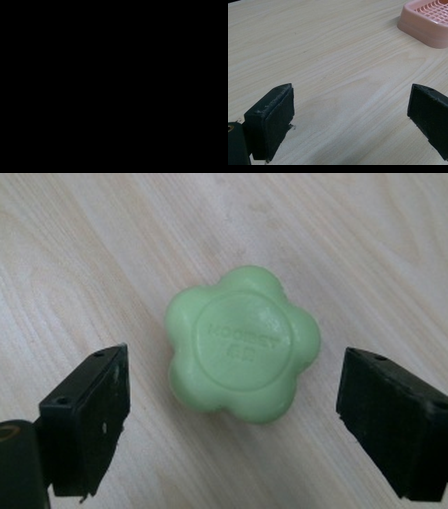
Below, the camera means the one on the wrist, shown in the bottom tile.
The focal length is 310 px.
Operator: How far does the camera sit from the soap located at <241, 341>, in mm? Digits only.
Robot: 118
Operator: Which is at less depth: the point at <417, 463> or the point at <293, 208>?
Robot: point at <417, 463>
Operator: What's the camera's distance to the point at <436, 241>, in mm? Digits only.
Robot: 171
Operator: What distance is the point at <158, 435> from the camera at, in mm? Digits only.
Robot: 146
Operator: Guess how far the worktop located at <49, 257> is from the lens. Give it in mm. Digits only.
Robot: 150
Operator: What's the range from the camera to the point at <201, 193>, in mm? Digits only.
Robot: 162
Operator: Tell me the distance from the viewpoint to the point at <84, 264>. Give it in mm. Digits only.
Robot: 151
